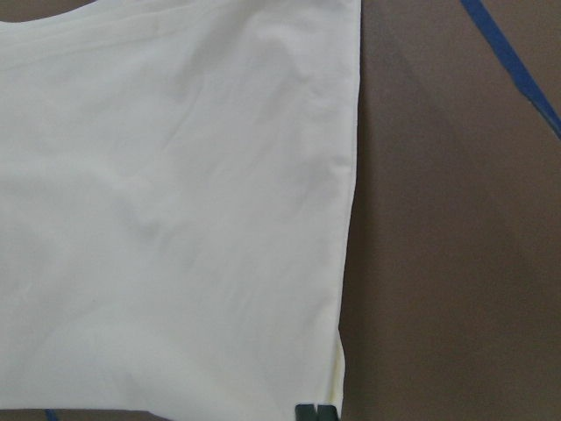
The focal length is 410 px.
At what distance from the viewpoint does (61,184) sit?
1.055ft

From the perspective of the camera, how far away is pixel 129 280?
0.294 metres

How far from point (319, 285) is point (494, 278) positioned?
99 mm

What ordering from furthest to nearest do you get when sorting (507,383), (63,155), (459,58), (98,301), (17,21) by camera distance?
1. (17,21)
2. (63,155)
3. (98,301)
4. (459,58)
5. (507,383)

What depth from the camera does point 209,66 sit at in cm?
30.0

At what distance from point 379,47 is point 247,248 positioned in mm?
158

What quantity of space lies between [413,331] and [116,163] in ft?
0.787

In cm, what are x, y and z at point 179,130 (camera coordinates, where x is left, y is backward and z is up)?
(7.4, -29.5, 5.7)

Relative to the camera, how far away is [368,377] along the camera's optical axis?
242 millimetres

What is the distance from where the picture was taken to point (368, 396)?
0.790ft

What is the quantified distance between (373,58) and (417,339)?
0.589 ft

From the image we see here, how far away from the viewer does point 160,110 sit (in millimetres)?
303

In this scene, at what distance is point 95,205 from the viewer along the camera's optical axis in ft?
1.015

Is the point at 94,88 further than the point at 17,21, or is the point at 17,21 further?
the point at 17,21

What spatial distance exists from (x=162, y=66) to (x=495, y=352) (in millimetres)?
296

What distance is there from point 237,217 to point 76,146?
5.98 inches

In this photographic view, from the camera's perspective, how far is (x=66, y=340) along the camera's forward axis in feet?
0.981

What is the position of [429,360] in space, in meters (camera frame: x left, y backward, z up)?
(-0.085, -0.234, -0.087)

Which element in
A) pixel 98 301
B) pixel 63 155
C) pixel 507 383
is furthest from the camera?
pixel 63 155

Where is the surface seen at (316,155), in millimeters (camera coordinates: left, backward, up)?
(-22, -265, 35)

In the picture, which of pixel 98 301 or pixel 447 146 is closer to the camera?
pixel 447 146

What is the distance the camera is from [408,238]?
246 millimetres

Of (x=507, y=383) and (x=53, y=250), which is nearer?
(x=507, y=383)
